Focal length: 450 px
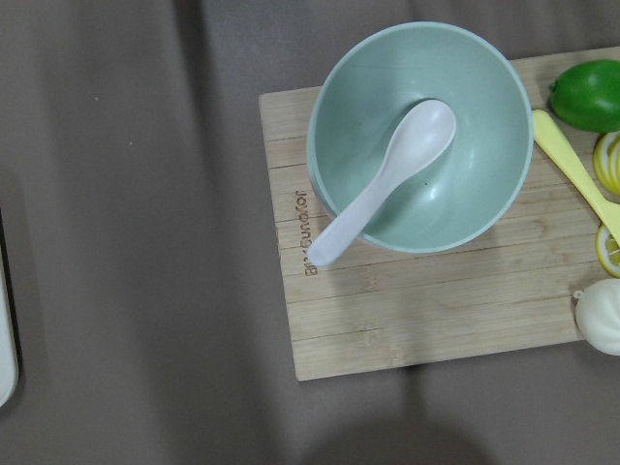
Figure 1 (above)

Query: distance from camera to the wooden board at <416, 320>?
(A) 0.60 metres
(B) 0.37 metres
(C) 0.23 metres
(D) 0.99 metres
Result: B
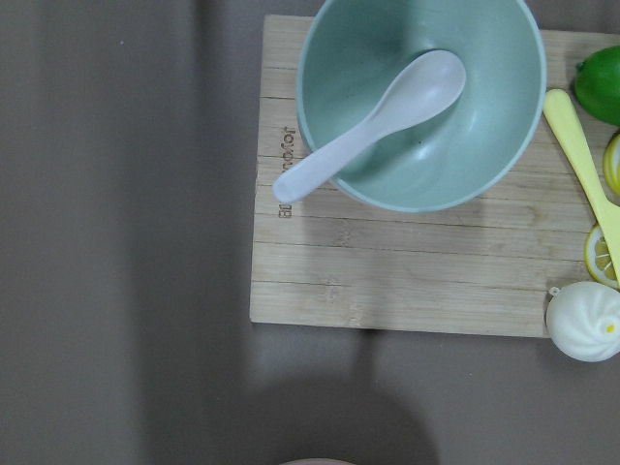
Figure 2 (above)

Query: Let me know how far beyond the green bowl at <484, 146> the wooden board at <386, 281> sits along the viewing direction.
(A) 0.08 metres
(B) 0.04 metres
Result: A
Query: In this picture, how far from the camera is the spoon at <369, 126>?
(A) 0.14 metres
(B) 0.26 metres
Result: B
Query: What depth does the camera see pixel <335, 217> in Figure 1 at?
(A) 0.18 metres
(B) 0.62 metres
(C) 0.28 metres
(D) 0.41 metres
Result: C
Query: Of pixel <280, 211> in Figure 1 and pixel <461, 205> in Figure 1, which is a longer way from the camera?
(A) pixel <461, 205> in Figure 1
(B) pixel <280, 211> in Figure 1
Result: B
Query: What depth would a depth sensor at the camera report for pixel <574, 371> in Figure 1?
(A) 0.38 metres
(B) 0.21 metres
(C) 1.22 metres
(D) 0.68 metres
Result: A
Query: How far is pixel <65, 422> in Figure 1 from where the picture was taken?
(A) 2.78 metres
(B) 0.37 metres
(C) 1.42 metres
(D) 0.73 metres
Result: B
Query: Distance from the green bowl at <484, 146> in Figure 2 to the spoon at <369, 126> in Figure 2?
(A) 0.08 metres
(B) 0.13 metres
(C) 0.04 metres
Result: A
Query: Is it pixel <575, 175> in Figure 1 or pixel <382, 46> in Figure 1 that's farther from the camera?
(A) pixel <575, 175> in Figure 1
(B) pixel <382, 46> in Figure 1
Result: A
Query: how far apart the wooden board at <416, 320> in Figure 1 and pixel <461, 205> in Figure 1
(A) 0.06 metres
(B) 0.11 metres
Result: B
